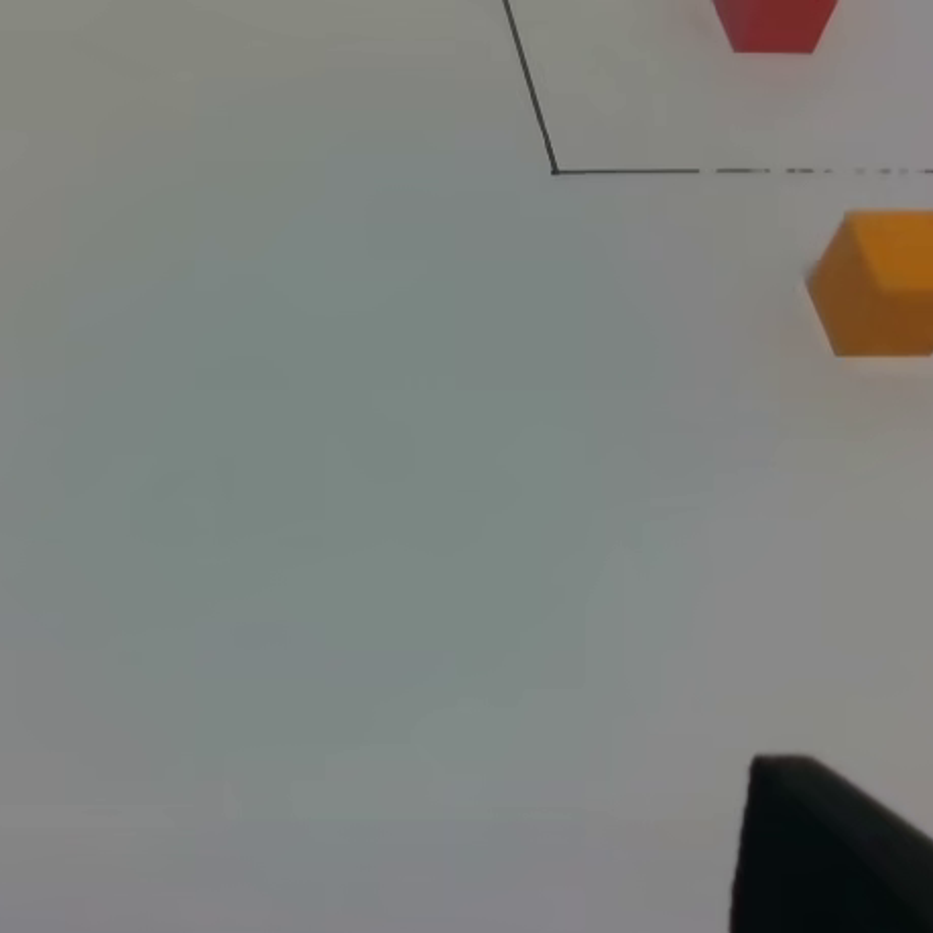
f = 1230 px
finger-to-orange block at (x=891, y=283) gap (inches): 16
